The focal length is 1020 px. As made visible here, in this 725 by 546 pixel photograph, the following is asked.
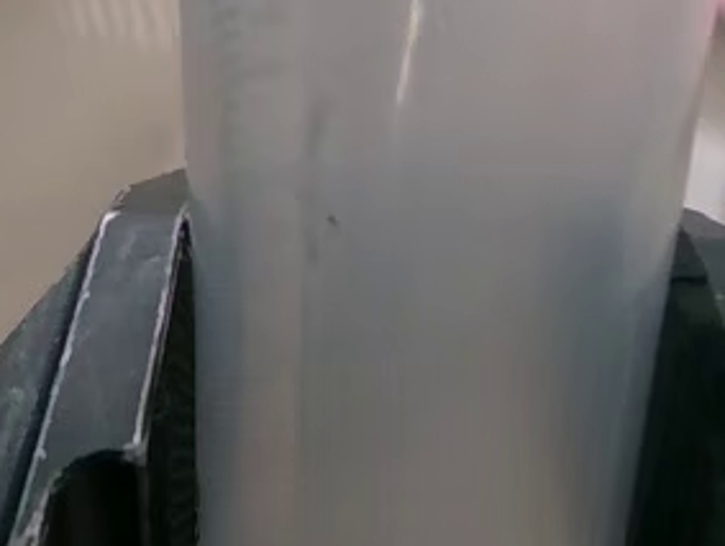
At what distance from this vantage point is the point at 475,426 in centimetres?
7.3

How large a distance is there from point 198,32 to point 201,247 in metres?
0.016

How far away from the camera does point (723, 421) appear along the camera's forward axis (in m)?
0.070

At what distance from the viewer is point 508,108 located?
0.214ft

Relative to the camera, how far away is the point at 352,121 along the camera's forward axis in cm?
6.6

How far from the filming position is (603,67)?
66mm

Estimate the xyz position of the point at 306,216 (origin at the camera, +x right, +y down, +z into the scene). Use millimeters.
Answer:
(-4, -4, 70)

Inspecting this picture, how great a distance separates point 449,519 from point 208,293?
0.078 ft

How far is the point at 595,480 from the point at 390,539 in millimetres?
15

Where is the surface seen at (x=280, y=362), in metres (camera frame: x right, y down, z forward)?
(-0.006, 0.006, 0.074)

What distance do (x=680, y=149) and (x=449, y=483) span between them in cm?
2.9

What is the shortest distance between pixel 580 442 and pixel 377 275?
1.9 cm

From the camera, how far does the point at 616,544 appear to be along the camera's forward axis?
0.080 m

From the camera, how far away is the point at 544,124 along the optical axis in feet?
0.216

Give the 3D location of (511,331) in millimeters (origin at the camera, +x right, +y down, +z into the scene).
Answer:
(10, 4, 71)

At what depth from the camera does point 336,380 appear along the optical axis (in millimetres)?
73

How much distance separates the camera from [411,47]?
6.4 centimetres

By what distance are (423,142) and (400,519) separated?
0.093 ft
